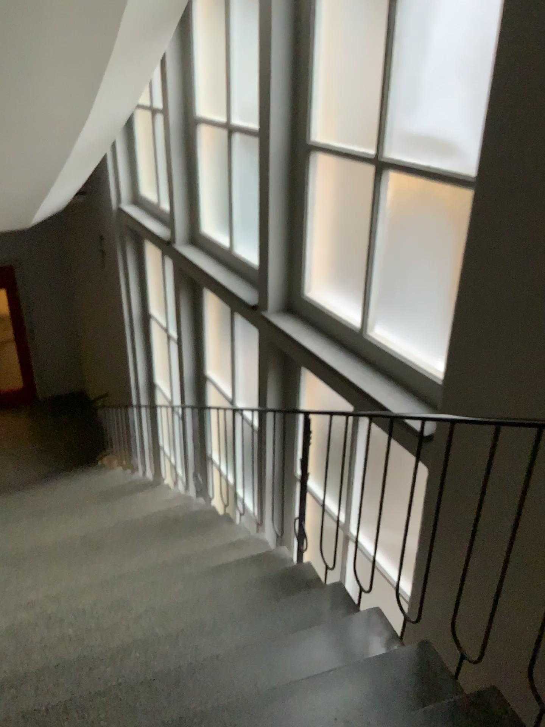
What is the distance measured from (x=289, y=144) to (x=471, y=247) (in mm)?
1603

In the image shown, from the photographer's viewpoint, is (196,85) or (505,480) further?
(196,85)

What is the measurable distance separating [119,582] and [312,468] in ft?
3.91

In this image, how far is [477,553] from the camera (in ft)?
7.45

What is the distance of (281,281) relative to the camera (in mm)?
3588

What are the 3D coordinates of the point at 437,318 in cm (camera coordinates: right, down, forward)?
(71, -16, 260)

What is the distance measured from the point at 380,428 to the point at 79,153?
3.54 metres

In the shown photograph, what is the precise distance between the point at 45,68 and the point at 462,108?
7.63 ft

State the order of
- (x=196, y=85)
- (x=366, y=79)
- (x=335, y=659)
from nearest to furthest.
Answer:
(x=335, y=659) → (x=366, y=79) → (x=196, y=85)

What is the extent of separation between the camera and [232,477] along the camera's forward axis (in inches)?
162

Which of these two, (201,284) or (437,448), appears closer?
(437,448)

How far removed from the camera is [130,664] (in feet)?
7.21

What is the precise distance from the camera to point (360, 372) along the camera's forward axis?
295 cm

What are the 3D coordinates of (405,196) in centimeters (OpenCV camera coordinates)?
(58, -69, 263)

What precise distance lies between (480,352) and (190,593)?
5.63ft

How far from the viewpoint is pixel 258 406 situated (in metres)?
3.76

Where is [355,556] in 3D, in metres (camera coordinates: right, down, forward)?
(0.33, 0.80, 2.44)

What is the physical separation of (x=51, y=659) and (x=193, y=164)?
142 inches

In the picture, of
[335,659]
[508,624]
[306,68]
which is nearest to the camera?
[335,659]

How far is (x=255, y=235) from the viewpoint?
4305 millimetres

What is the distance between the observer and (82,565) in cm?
357

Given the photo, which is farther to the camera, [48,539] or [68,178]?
[68,178]

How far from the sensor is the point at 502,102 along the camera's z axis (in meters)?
1.77
